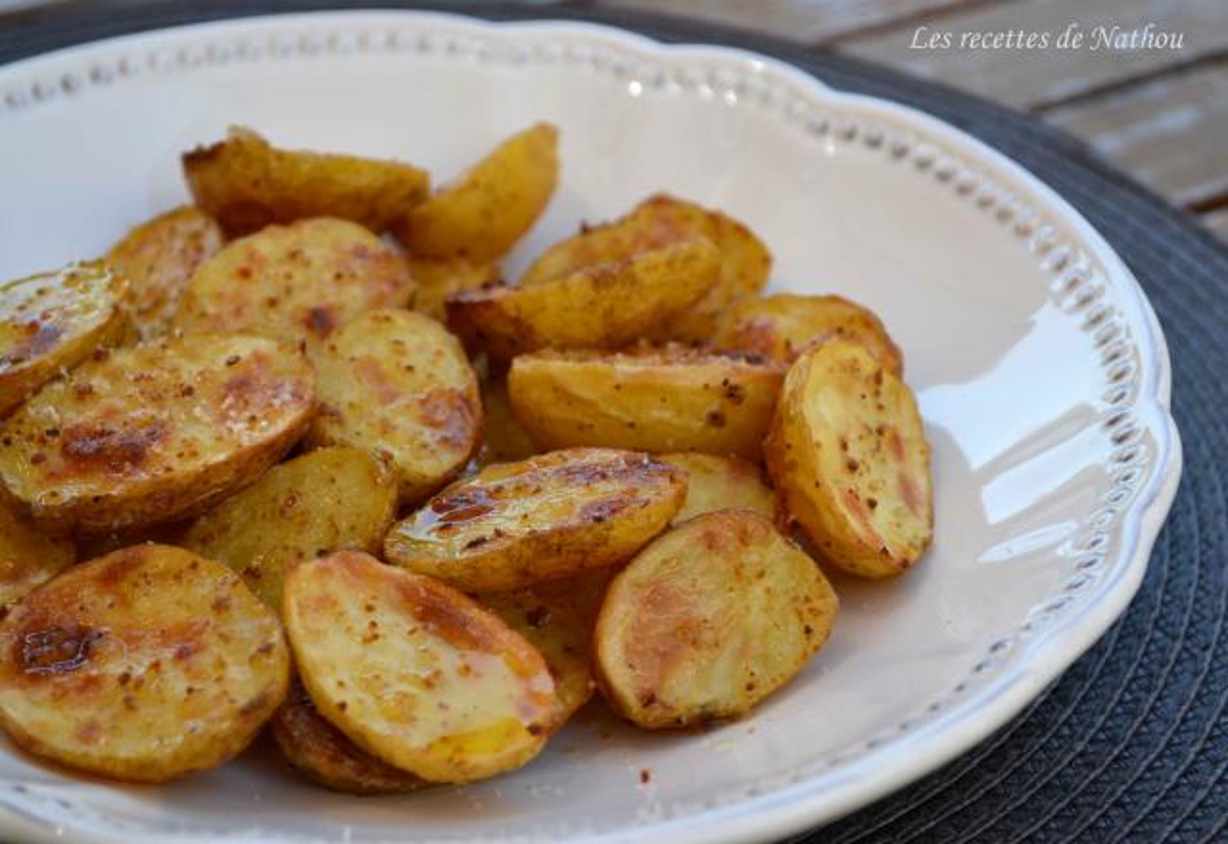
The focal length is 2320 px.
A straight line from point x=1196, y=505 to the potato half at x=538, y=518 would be 169 millimetres long.
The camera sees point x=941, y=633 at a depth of 437 millimetres.
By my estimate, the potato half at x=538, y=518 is 422 millimetres from the camera.
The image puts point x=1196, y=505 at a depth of 512 millimetres.
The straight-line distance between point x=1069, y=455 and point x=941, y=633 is 53 millimetres.
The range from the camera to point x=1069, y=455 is 464 millimetres.
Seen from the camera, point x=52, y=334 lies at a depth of 454 millimetres.
